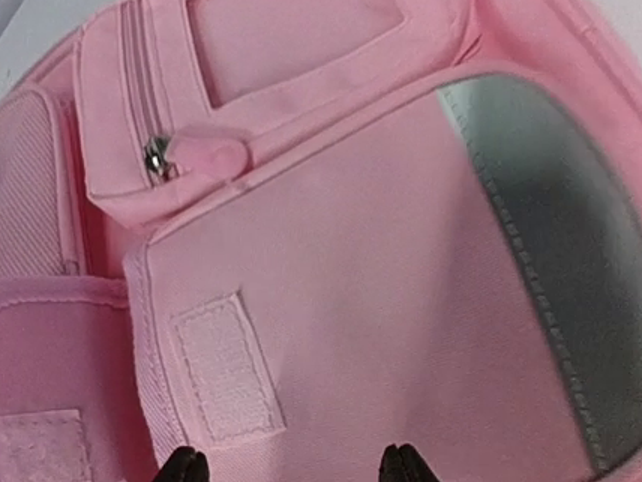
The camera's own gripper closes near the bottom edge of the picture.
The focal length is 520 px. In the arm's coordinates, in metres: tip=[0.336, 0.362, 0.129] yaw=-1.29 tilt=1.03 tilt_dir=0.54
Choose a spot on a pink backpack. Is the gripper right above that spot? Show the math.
Pink backpack: at (345, 194)
Going straight down, the gripper lands at: (349, 466)
Error right in the picture: about 0.004 m
Error up in the picture: about 0.071 m
Picture right, in the arm's axes = (cos(yaw), sin(yaw)) = (cos(-1.29), sin(-1.29)) = (0.277, -0.961)
Picture up, in the arm's axes = (-sin(yaw), cos(yaw)) = (0.961, 0.277)
Move = error right * picture right + error up * picture up = 0.004 * (0.277, -0.961) + 0.071 * (0.961, 0.277) = (0.069, 0.016) m
Target = tip + move = (0.336, 0.362) + (0.069, 0.016) = (0.405, 0.378) m
Length of the move = sqrt(0.069^2 + 0.016^2) = 0.071 m
Lined up (within 0.02 m)? 0.071 >= 0.02, so no
